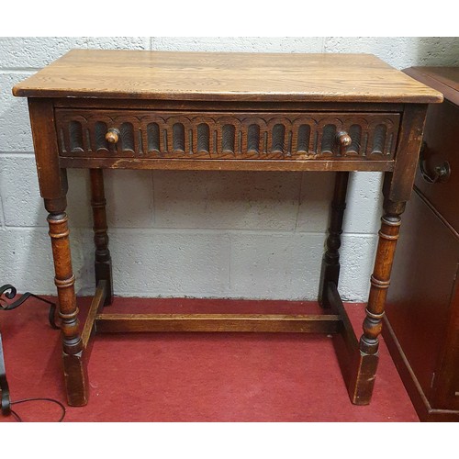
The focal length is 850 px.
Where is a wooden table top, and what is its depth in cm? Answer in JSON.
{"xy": [226, 79], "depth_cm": 160.0}
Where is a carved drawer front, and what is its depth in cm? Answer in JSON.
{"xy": [227, 136], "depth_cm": 157.3}
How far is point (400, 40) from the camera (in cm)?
191.6
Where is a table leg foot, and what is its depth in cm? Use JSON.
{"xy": [75, 379], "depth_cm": 175.9}
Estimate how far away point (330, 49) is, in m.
1.924
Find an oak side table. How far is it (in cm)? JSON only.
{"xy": [226, 138], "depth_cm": 157.4}
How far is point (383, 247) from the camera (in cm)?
167.3
